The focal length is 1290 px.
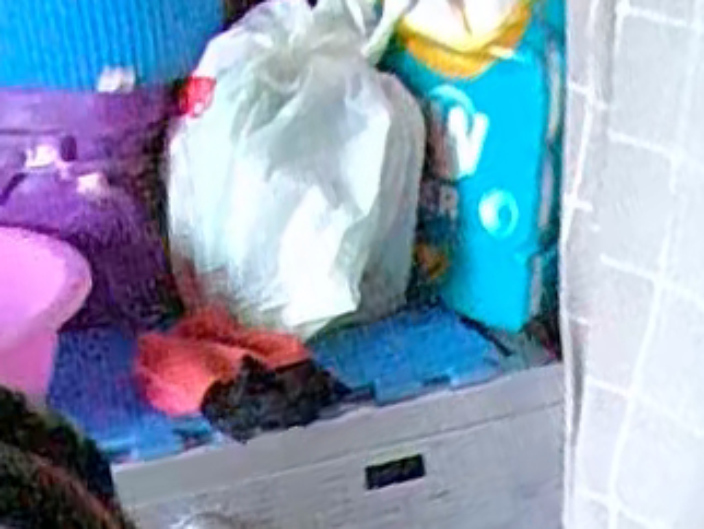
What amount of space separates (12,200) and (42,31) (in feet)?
0.586

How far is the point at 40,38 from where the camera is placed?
1.113 m

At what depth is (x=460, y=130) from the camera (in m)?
1.011

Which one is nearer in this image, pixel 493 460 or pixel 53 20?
pixel 493 460

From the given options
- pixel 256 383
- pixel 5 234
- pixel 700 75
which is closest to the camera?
pixel 700 75

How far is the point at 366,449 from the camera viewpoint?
919 millimetres

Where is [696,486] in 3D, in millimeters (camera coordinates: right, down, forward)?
(225, 145, 841)

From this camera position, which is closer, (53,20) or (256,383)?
(256,383)

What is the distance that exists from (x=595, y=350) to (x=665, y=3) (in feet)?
0.798

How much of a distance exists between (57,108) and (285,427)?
32.5 cm

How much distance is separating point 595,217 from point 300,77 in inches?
9.45

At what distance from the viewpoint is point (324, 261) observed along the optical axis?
0.943 meters

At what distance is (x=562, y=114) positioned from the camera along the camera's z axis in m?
0.959

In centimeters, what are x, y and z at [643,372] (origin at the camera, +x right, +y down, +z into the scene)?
(19.9, 7.4, 88.0)

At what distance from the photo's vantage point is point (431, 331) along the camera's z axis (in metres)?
0.990

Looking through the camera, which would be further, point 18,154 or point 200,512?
point 18,154

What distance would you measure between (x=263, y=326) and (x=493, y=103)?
0.244 metres

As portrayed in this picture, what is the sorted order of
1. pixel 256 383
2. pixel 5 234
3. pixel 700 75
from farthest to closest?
1. pixel 5 234
2. pixel 256 383
3. pixel 700 75

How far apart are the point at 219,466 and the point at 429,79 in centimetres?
34.4

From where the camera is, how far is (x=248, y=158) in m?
0.942

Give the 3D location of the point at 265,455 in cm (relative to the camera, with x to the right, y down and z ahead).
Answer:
(-6.0, 13.3, 89.0)

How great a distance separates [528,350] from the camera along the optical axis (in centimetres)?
100.3

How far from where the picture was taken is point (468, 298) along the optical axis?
1.034 metres
